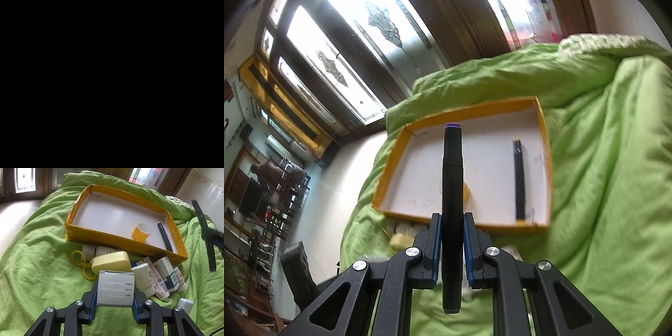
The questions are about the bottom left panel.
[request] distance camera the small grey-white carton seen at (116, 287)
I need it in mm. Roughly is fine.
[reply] Around 84 mm
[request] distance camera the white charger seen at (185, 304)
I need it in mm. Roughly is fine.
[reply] Around 165 mm
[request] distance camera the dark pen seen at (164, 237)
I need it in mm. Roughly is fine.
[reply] Around 275 mm
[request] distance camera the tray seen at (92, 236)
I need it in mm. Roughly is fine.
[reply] Around 172 mm
